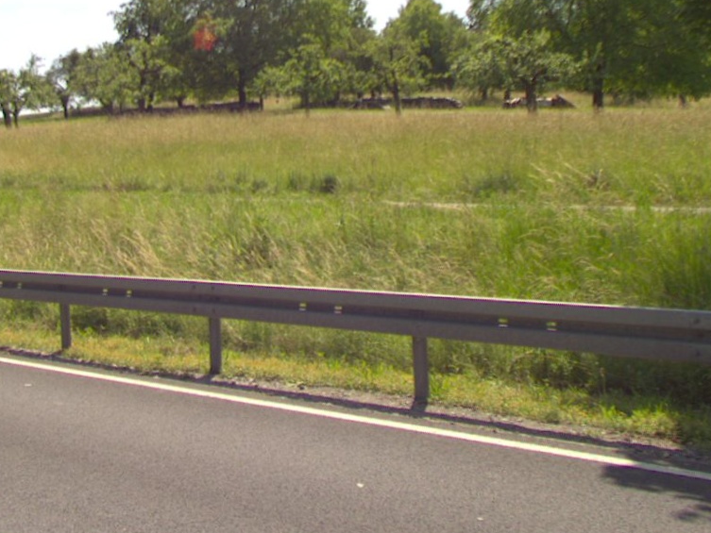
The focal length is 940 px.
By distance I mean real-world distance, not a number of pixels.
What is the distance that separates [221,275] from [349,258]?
5.93 feet

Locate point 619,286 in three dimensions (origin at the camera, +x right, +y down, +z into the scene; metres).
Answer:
(2.63, 0.17, 10.40)

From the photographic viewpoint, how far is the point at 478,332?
6930 millimetres

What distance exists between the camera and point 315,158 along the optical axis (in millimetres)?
26120

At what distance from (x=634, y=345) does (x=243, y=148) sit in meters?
24.2

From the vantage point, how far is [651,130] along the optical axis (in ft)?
80.2

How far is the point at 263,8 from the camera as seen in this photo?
57.0m

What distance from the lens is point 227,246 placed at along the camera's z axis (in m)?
13.6

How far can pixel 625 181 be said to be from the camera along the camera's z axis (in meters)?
20.1

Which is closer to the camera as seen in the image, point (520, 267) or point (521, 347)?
point (521, 347)

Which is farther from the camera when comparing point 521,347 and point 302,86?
point 302,86

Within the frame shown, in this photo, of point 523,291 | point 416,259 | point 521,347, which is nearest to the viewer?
point 521,347

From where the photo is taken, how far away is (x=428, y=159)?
23787 millimetres

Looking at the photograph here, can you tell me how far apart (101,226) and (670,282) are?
9113 mm

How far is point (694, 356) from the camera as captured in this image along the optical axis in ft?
20.2

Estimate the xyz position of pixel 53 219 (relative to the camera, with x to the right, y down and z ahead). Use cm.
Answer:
(-539, -80, 1626)

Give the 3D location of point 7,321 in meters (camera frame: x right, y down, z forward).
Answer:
(-4.63, 0.74, 12.08)

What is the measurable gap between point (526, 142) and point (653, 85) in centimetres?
2448

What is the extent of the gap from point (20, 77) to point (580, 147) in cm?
4606

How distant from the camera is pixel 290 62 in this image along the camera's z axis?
52.9 meters

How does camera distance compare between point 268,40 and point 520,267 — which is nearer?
point 520,267

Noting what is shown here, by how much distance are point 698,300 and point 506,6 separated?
139ft

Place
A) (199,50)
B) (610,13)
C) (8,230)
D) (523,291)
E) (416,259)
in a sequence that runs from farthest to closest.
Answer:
(199,50)
(610,13)
(8,230)
(416,259)
(523,291)
